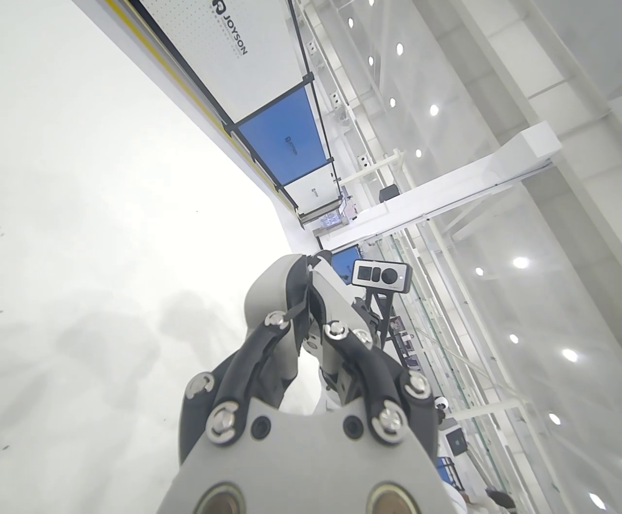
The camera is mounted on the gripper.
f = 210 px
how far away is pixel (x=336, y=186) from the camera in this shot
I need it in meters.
3.09 meters
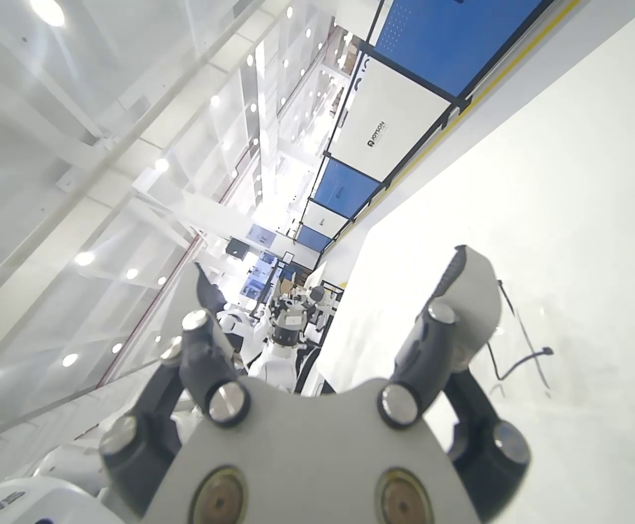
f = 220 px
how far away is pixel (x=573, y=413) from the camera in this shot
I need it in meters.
0.17 meters
